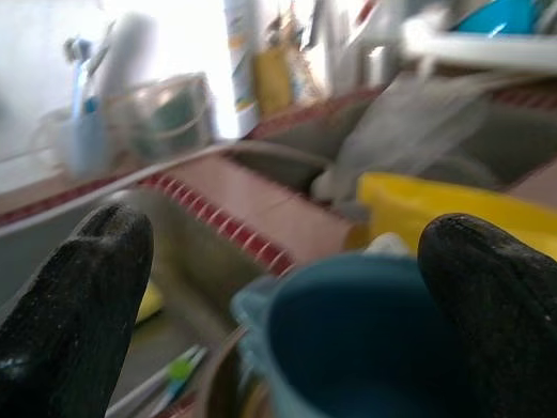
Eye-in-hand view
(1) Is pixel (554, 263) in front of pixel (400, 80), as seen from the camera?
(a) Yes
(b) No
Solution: a
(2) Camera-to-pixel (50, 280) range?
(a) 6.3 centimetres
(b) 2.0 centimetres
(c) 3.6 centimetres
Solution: a
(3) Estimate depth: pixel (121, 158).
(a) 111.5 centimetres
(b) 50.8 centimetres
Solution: b
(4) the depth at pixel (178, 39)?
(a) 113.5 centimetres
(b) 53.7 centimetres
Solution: b
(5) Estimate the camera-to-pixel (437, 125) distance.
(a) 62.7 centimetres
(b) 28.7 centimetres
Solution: a
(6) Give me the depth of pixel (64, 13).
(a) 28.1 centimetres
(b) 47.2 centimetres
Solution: b
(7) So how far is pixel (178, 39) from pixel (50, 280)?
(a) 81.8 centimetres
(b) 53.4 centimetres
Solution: b
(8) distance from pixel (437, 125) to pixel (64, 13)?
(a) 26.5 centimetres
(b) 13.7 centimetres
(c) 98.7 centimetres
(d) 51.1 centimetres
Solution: d
